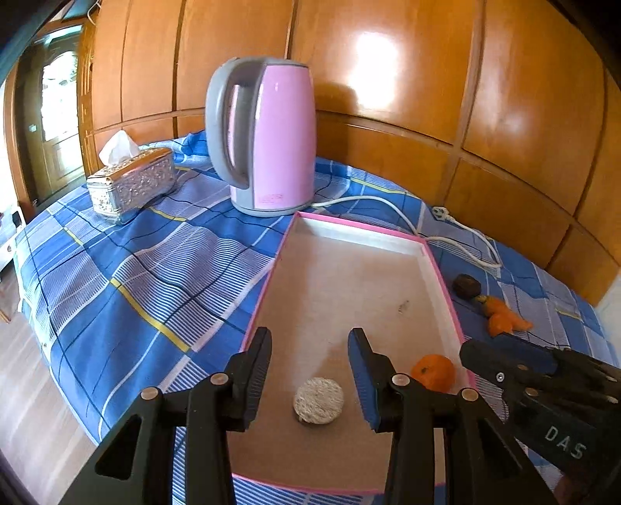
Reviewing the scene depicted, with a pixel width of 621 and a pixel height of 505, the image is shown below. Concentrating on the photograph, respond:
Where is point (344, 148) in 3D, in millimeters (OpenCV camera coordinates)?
(79, -265, 466)

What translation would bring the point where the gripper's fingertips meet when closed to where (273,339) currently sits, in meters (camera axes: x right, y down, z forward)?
(-0.029, 0.024, 0.066)

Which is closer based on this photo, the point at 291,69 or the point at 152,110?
the point at 291,69

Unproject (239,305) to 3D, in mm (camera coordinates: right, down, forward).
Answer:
(-67, 34, 227)

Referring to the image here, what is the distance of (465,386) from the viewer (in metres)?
0.154

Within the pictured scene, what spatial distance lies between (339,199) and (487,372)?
0.369m

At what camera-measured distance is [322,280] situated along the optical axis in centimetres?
26.2

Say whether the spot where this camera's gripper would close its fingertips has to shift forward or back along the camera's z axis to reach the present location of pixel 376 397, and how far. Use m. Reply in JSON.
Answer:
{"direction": "back", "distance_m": 0.060}

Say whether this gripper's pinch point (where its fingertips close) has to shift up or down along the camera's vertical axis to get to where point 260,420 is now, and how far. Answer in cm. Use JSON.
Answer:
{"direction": "down", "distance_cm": 7.2}

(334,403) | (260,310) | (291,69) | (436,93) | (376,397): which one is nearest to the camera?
(376,397)

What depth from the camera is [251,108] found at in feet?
0.821

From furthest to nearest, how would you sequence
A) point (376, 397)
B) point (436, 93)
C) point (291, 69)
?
point (436, 93)
point (291, 69)
point (376, 397)

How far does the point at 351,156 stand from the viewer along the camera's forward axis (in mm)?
471

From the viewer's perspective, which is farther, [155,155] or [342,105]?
[342,105]

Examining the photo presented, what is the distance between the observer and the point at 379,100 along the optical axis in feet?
1.236

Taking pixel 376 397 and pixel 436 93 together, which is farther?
pixel 436 93

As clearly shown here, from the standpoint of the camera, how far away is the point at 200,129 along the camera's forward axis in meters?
0.549

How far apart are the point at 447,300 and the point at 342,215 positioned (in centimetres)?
21.9

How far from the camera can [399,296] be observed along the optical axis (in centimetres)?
25.9

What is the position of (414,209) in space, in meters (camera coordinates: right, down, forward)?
(0.212, -0.121, 0.431)

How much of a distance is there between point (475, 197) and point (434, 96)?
0.235 meters

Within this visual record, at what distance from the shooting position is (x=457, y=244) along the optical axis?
320mm

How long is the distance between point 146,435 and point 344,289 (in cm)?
23.0

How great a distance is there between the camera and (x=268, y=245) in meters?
0.305

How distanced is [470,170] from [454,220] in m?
0.118

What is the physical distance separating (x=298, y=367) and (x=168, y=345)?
11.5cm

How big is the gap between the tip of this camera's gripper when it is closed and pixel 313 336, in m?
0.080
